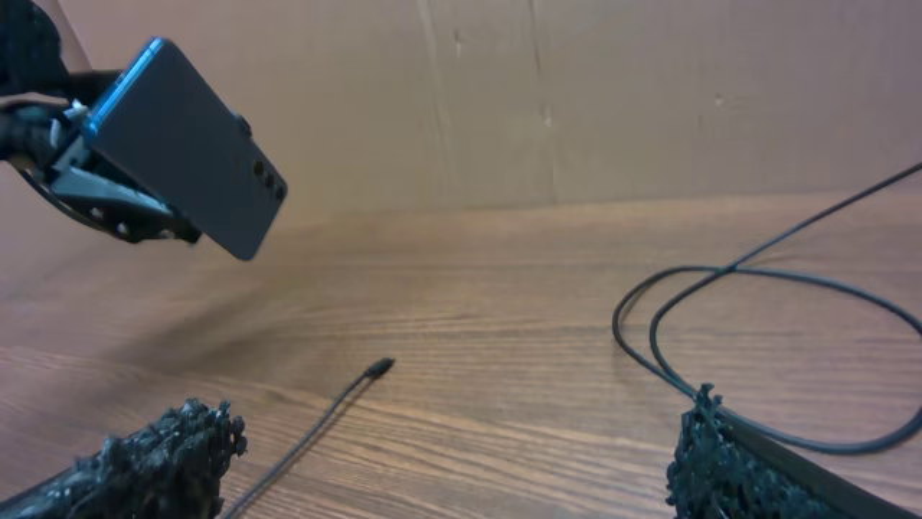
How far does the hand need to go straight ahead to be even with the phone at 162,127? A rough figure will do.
approx. 8 inches

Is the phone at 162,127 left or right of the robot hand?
left

